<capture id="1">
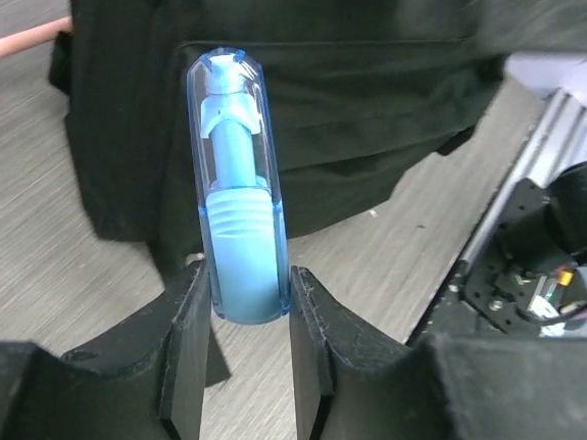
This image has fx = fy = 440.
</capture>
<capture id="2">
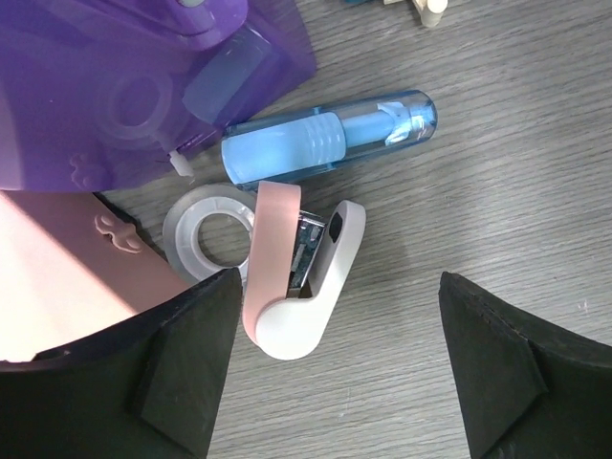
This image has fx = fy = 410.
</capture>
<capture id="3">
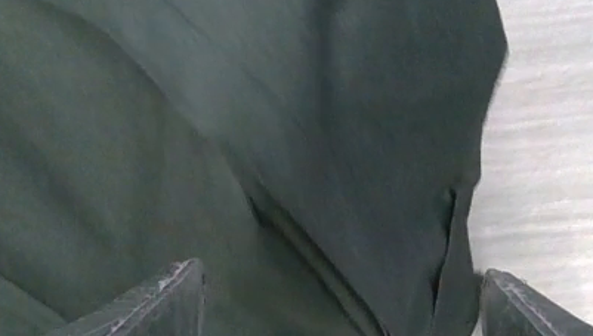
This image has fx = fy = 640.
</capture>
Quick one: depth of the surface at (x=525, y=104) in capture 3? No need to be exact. 0.52 meters.
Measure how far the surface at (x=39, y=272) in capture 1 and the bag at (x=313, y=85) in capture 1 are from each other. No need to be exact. 0.25 meters.
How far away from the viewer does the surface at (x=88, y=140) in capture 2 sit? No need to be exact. 0.13 meters.
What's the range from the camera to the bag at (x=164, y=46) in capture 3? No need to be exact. 0.15 meters.
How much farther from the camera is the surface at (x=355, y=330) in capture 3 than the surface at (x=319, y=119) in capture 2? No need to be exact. 0.04 meters.
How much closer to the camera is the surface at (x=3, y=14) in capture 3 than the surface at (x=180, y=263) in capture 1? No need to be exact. 0.13 meters.
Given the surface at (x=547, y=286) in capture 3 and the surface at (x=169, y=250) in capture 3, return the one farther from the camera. The surface at (x=547, y=286) in capture 3.
